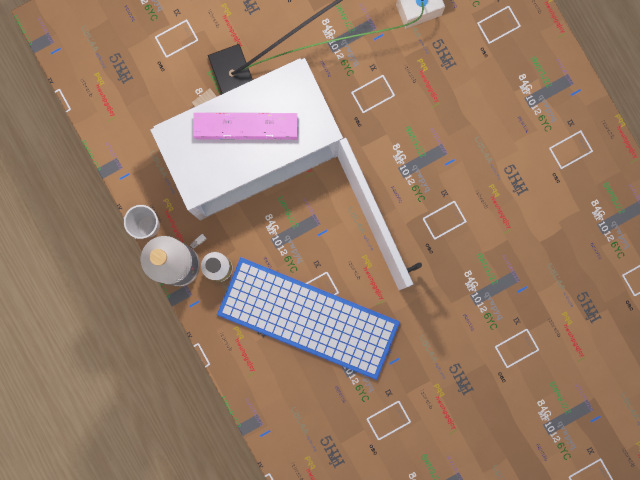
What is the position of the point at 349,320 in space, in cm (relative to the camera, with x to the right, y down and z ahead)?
(6.1, 16.7, 235.2)

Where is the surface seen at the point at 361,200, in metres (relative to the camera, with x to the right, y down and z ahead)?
(0.083, -0.079, 2.288)

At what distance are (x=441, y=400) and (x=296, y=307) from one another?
1.172 ft

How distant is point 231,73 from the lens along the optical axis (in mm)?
2349

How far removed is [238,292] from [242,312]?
42 mm

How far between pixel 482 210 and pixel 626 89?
2.862ft

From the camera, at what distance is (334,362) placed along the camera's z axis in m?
2.350

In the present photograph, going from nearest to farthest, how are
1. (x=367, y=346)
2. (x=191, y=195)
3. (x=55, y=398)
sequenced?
(x=191, y=195) < (x=367, y=346) < (x=55, y=398)

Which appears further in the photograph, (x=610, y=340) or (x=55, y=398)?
(x=55, y=398)

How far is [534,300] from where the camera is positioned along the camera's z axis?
2372 mm

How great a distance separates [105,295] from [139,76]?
0.788m

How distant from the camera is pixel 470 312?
7.777 feet

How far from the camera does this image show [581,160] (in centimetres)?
239.3

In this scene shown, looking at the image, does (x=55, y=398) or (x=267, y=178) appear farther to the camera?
(x=55, y=398)

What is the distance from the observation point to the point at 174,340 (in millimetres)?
2985

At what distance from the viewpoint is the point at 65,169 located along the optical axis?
3017 millimetres

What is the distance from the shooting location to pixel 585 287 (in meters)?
2.374

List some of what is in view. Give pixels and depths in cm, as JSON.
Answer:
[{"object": "bottle", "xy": [170, 261], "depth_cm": 209.9}, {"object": "box", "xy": [245, 126], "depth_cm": 213.8}]
